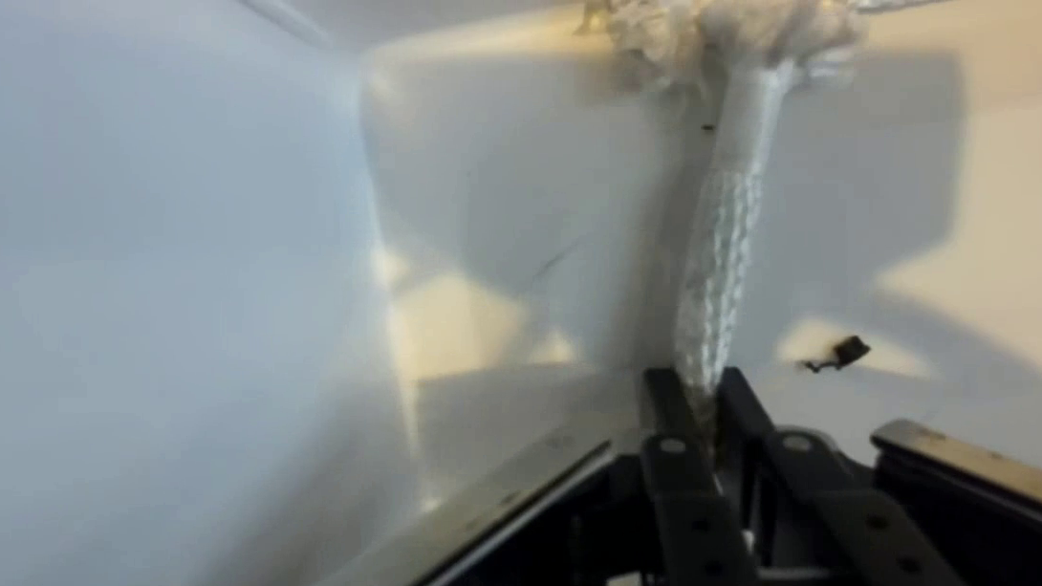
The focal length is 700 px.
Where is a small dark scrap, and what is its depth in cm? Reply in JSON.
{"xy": [851, 351], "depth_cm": 17.2}
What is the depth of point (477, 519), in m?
0.11
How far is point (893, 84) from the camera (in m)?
0.16
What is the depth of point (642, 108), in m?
0.16
